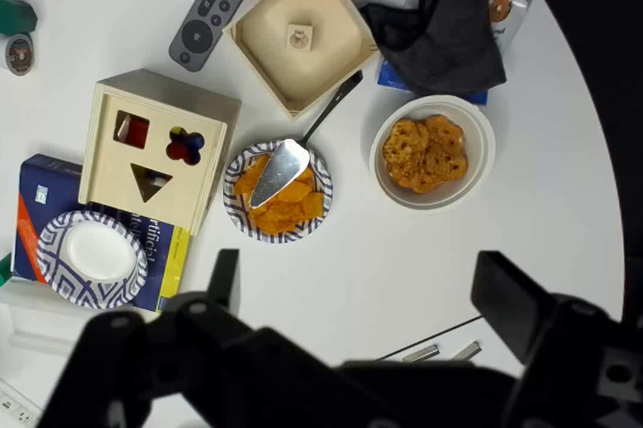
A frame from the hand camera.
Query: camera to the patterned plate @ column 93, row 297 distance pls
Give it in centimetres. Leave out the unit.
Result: 63.8
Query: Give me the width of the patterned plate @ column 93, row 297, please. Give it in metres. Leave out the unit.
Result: 0.151
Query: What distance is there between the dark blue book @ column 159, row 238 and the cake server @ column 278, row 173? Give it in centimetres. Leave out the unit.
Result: 19.1
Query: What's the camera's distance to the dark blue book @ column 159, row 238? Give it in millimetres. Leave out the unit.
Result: 613
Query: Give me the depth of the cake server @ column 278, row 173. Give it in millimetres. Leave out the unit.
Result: 580
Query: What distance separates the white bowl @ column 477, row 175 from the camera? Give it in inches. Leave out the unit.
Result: 21.9
